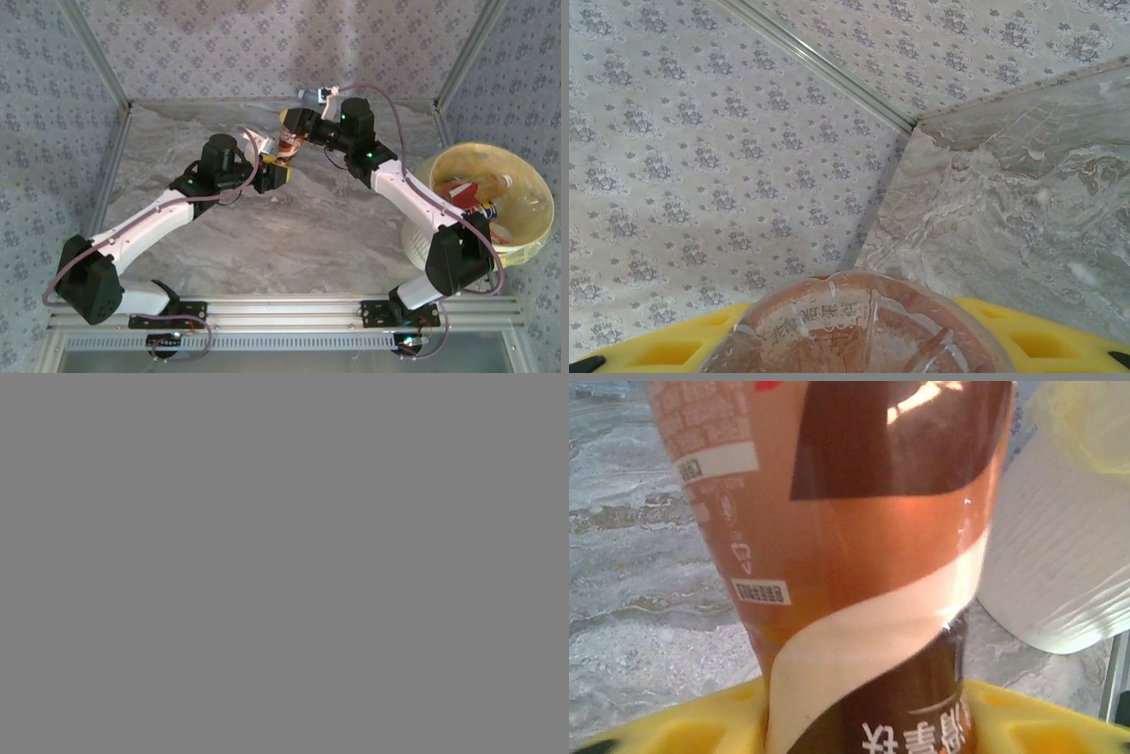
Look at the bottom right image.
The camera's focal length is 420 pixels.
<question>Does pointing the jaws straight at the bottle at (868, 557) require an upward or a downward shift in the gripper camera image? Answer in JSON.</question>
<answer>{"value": "up"}</answer>
